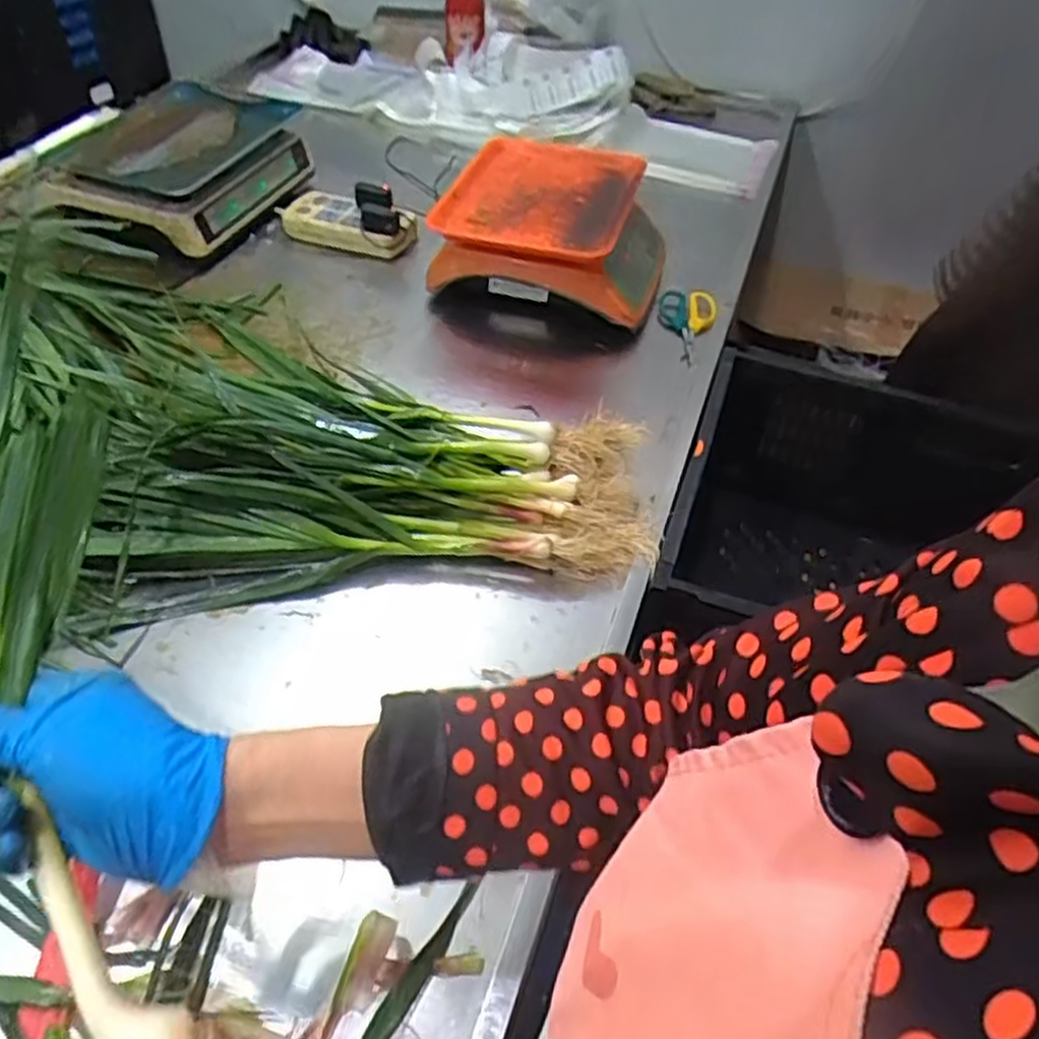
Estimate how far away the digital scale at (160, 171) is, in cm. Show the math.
Endpoints: (49, 174), (312, 174)
Physical size ≈ 37.8 cm
Apparent size = 312 - 49 = 263 px
Focal length ≈ 790 px
Depth = focal length · physical size / apparent size = 790 · 37.8 / 263 = 113.5 cm
